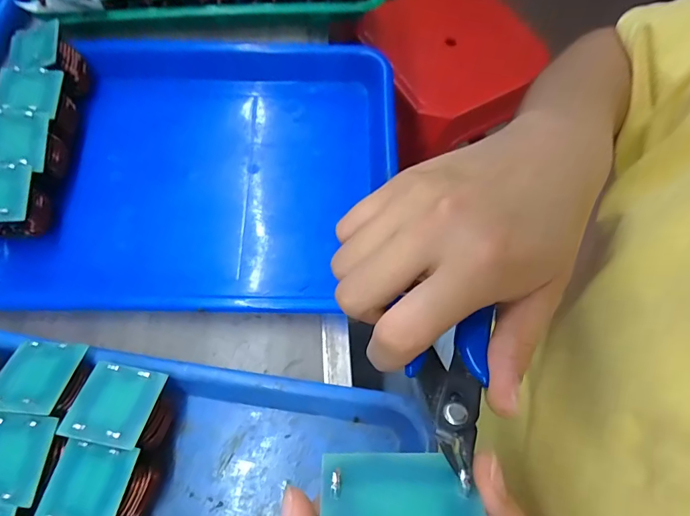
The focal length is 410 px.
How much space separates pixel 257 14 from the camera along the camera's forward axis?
41.8 cm

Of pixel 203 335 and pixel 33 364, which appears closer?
pixel 33 364

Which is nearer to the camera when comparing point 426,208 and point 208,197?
point 426,208

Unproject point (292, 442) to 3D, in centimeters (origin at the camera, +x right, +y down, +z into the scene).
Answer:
(-3.6, 12.5, 26.6)

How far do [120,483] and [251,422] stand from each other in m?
0.08

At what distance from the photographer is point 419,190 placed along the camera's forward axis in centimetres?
16.1

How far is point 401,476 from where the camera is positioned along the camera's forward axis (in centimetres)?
12.1

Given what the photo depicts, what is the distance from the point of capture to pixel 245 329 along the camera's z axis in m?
0.30

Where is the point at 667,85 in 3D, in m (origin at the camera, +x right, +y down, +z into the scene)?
(0.177, -0.093, 0.243)

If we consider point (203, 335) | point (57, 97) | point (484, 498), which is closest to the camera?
point (484, 498)

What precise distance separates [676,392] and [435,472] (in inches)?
5.11

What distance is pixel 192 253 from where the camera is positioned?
33.4cm

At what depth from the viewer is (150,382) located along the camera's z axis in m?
0.24

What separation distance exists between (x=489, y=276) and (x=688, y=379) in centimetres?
11.7

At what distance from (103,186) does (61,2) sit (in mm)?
179

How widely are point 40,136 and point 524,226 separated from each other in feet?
1.13

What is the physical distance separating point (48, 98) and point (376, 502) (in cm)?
38.5

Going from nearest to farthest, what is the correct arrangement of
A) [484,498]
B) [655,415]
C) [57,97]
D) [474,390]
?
[484,498], [474,390], [655,415], [57,97]

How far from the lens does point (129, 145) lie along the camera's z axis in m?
0.37

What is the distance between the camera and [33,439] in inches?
8.80

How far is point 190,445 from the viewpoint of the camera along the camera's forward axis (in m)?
0.27

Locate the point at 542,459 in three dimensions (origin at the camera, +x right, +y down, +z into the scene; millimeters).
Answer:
(105, 109, 215)
